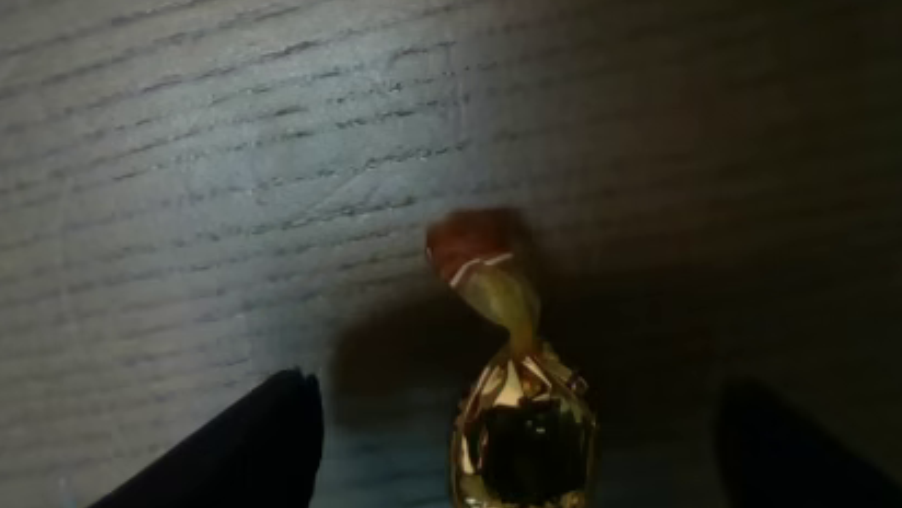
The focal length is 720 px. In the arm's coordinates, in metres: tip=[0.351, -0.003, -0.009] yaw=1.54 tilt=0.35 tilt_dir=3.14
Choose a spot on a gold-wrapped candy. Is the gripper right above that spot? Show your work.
Gold-wrapped candy: at (524, 423)
Spot straight below the gripper: (530, 370)
Gap right in the picture: about -0.001 m
Gap up in the picture: about 0.000 m
Picture right, in the arm's axes = (cos(yaw), sin(yaw)) = (cos(1.54), sin(1.54)) = (0.031, 1.000)
Picture up, in the arm's axes = (-sin(yaw), cos(yaw)) = (-1.000, 0.031)
Move = gap right * picture right + gap up * picture up = -0.001 * (0.031, 1.000) + 0.000 * (-1.000, 0.031) = (0.000, -0.001) m
Goal = tip + move = (0.351, -0.003) + (0.000, -0.001) = (0.351, -0.004) m
Distance to move = sqrt(0.000^2 + (-0.001)^2) = 0.001 m
Lined up (within 0.02 m)? 0.001 < 0.02, so yes
